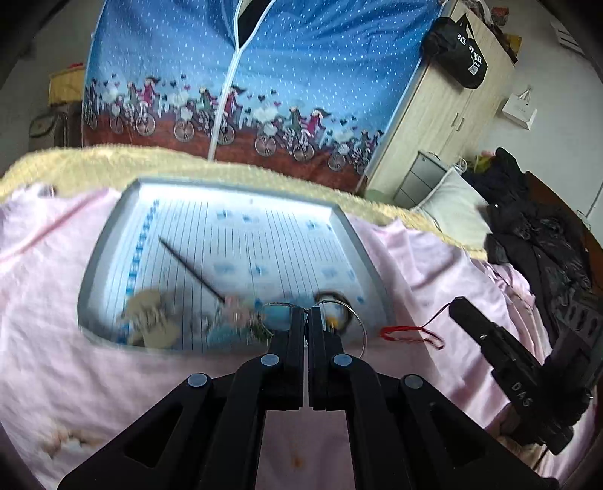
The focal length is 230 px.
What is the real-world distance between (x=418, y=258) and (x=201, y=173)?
459 millimetres

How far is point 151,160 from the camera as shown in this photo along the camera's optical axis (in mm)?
361

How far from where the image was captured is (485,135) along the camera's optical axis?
103.6 cm

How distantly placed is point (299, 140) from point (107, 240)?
88.8cm

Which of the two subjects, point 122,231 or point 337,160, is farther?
point 337,160

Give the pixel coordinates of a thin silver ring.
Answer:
(348, 320)

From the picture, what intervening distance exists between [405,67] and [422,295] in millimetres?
1037

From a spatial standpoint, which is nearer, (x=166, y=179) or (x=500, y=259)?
(x=166, y=179)

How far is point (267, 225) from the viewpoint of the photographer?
34.6cm

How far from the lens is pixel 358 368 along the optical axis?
0.072 m

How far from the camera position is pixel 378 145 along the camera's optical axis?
1069 mm

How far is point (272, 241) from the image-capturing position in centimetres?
32.6

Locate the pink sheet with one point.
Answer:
(56, 301)

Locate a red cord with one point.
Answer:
(410, 332)

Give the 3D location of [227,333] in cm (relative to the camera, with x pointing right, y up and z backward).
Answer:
(-6.7, -7.0, -19.0)

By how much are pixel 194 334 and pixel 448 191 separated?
3.187 ft

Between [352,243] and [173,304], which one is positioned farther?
[352,243]

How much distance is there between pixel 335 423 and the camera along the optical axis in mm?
174

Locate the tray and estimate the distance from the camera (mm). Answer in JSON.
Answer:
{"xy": [361, 248], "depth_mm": 350}

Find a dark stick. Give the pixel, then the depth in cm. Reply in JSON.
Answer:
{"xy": [190, 270], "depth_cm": 24.1}

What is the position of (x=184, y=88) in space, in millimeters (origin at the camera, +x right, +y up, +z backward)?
(-467, 655, -649)

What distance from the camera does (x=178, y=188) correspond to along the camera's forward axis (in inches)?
12.08
